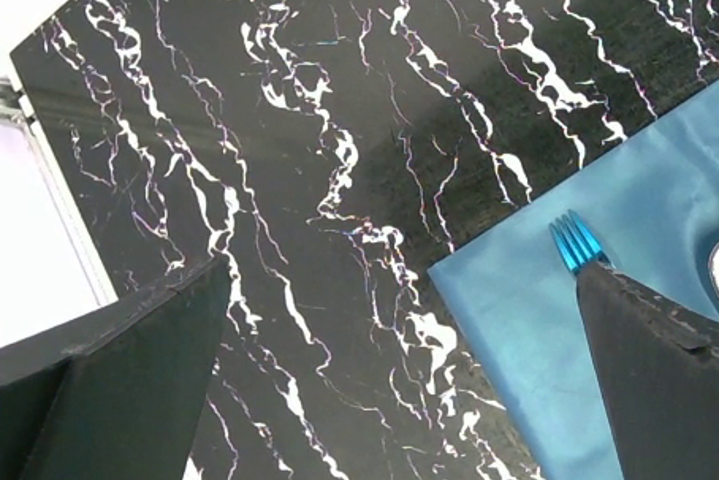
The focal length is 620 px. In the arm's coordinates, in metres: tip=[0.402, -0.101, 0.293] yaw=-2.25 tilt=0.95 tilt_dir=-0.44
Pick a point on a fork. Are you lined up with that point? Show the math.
Fork: pixel (578, 247)
Going straight down, the gripper lands at: (536, 248)
Offset right in the image ≈ 0.028 m
Offset up in the image ≈ 0.001 m
Image right, in the arm's axes = (cos(yaw), sin(yaw)) = (cos(-2.25), sin(-2.25)) = (-0.628, -0.778)
Image up, in the arm's axes = (-sin(yaw), cos(yaw)) = (0.778, -0.628)
Move = offset right × image right + offset up × image up = 0.028 × (-0.628, -0.778) + 0.001 × (0.778, -0.628) = (-0.017, -0.022) m
Target = tip + move = (0.402, -0.101) + (-0.017, -0.022) = (0.385, -0.123) m
Distance to move = √((-0.017)² + (-0.022)²) = 0.028 m
Lined up (within 0.02 m)? 0.028 ≥ 0.02, so no
